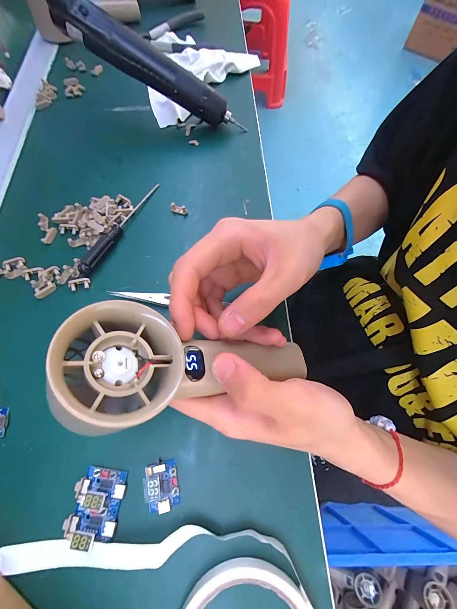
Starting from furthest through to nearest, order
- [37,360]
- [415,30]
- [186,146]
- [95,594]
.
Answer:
[415,30] > [186,146] > [37,360] > [95,594]

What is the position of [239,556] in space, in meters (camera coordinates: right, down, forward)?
(0.008, 0.173, 0.178)

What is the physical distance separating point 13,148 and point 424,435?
0.583 metres

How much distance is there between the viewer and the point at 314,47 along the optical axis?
5.664ft

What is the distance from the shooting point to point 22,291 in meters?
0.256

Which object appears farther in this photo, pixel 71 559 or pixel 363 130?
pixel 363 130

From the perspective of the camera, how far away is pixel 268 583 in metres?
0.161

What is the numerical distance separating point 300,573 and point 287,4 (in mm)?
1858

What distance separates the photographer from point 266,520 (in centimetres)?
18.8

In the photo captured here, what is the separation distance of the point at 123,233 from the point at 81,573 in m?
0.272

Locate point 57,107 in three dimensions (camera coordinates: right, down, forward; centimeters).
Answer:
(-23.2, -26.7, 36.5)

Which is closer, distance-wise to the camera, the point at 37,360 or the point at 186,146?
the point at 37,360

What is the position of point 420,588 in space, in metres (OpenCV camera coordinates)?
(0.410, 0.608, 0.551)

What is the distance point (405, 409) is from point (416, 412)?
0.036 ft

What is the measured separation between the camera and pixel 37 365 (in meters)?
0.230

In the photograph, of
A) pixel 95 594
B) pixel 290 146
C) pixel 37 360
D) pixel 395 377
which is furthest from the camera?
pixel 290 146

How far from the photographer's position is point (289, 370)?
18.5 centimetres

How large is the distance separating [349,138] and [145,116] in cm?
145.7

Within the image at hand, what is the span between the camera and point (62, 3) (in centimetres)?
26.8

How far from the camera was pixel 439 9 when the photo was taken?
139.9 centimetres

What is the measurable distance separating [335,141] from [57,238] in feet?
5.105

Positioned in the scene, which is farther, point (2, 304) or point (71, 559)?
point (2, 304)

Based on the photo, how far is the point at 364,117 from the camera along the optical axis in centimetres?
151.4
